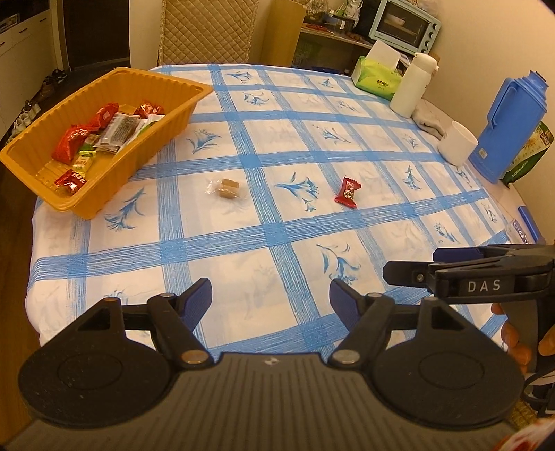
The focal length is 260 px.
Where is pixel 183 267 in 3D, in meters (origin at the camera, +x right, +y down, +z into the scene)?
(-0.087, 0.048, 0.243)

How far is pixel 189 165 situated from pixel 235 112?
15.9cm

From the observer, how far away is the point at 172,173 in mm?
312

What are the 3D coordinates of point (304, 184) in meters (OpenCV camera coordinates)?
(0.044, -0.048, 0.346)

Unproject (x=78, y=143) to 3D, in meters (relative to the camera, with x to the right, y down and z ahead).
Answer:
(-0.283, -0.112, 0.289)

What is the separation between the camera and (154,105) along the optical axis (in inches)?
14.40

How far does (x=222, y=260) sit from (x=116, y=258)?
0.11 meters

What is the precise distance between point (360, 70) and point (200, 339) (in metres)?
0.72

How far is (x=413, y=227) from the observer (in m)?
0.34

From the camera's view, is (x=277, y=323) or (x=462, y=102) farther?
(x=462, y=102)

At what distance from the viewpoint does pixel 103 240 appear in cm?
23.8

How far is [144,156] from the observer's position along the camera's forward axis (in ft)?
0.96

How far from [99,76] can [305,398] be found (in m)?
2.99

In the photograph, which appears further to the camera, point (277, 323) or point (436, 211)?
point (436, 211)

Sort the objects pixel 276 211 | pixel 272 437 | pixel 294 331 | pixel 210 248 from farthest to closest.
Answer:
1. pixel 276 211
2. pixel 210 248
3. pixel 294 331
4. pixel 272 437

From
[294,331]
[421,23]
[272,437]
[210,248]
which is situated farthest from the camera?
[421,23]

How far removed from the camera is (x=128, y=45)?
2.01 meters

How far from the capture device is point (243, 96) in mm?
465

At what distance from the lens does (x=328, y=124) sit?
0.46m

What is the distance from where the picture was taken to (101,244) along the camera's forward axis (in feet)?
0.77

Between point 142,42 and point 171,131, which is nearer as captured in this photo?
point 171,131

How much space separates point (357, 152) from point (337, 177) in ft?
0.31

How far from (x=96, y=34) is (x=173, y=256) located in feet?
10.24
